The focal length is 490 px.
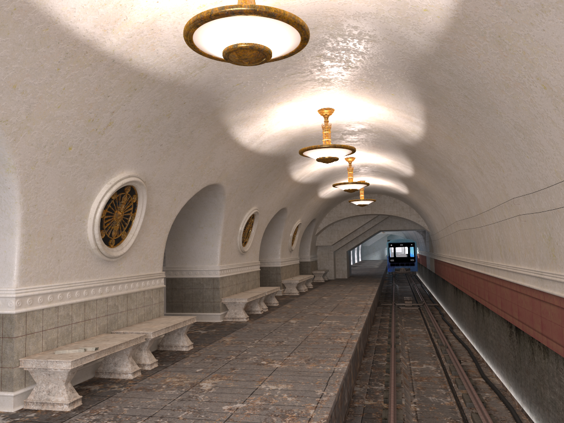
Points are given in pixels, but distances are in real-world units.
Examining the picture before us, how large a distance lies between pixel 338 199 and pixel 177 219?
1160cm

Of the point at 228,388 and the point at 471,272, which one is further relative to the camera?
the point at 471,272

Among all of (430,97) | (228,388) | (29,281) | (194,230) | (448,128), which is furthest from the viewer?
(194,230)

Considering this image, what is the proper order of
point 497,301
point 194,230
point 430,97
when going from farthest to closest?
point 194,230, point 497,301, point 430,97

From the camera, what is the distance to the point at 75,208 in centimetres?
577

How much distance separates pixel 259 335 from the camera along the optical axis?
8974 mm

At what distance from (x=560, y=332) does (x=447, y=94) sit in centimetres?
305

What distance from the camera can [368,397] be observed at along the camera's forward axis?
8412 mm

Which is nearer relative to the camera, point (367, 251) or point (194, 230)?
point (194, 230)

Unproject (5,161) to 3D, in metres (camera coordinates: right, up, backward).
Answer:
(-2.63, 0.47, -4.65)

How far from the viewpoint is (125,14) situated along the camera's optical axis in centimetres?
441

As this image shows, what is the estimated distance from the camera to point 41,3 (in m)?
3.80

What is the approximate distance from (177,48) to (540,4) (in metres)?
3.51

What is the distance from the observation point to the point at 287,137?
9.93 metres

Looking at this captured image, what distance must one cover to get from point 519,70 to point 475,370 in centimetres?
766

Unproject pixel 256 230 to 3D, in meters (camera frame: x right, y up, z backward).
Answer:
(-0.69, -0.52, -13.41)

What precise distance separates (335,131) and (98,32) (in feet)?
21.4

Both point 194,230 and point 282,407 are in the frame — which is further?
point 194,230

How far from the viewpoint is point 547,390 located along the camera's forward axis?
252 inches

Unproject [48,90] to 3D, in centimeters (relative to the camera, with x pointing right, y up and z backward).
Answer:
(-217, 113, -454)

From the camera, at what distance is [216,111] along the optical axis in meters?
7.17

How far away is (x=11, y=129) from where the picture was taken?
4462 mm

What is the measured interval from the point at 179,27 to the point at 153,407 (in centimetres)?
385
